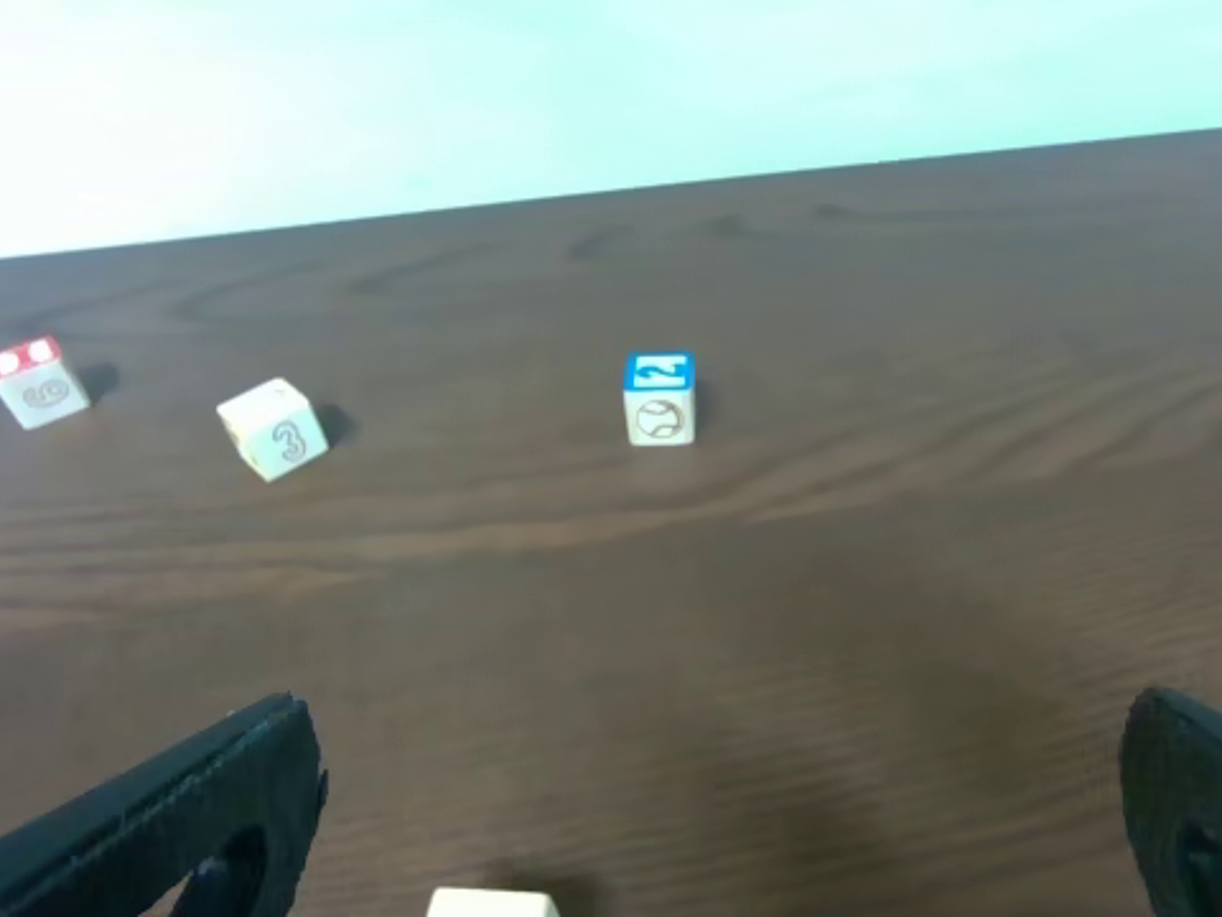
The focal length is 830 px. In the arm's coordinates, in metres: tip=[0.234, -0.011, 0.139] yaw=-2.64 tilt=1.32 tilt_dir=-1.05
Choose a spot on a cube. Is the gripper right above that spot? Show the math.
Cube: at (39, 390)
Spot straight below the gripper: below the picture
Gap right in the picture ≈ -0.334 m
Gap up in the picture ≈ 0.274 m
Picture right, in the arm's axes = (cos(yaw), sin(yaw)) = (cos(-2.64), sin(-2.64)) = (-0.877, -0.481)
Picture up, in the arm's axes = (-sin(yaw), cos(yaw)) = (0.481, -0.877)
Move = gap right × picture right + gap up × picture up = -0.334 × (-0.877, -0.481) + 0.274 × (0.481, -0.877) = (0.425, -0.080) m
Goal = tip + move = (0.234, -0.011) + (0.425, -0.080) = (0.659, -0.091) m
Length of the move = √(0.425² + (-0.080)²) = 0.432 m
Lined up (within 0.02 m)? 0.432 ≥ 0.02, so no
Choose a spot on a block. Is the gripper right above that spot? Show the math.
Block: at (271, 421)
Spot straight below the gripper: below the picture
Gap right in the picture ≈ -0.196 m
Gap up in the picture ≈ 0.229 m
Picture right, in the arm's axes = (cos(yaw), sin(yaw)) = (cos(-2.64), sin(-2.64)) = (-0.877, -0.481)
Picture up, in the arm's axes = (-sin(yaw), cos(yaw)) = (0.481, -0.877)
Move = gap right × picture right + gap up × picture up = -0.196 × (-0.877, -0.481) + 0.229 × (0.481, -0.877) = (0.282, -0.107) m
Goal = tip + move = (0.234, -0.011) + (0.282, -0.107) = (0.516, -0.118) m
Length of the move = √(0.282² + (-0.107)²) = 0.302 m
Lined up (within 0.02 m)? 0.302 ≥ 0.02, so no
